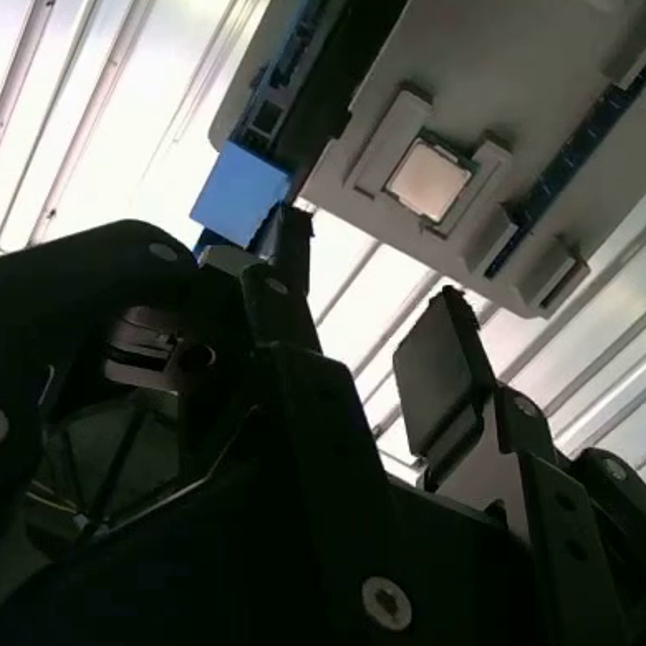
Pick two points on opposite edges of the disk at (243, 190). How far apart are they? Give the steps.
True span ≈ 2.5 cm
Edge pixels: (221, 235), (260, 158)
Apparent span = √((260 − 221)² + (235 − 158)²) = 86 px
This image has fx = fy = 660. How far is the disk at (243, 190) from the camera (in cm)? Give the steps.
Distance from the camera = focal length × true span / apparent span = 660 × 2.5 / 86 = 19.2 cm
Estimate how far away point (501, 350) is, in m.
0.396
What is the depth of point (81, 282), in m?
0.095
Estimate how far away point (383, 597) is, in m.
0.068
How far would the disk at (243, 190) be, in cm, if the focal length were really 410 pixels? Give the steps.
Distance from the camera = focal length × true span / apparent span = 410 × 2.5 / 86 = 11.9 cm
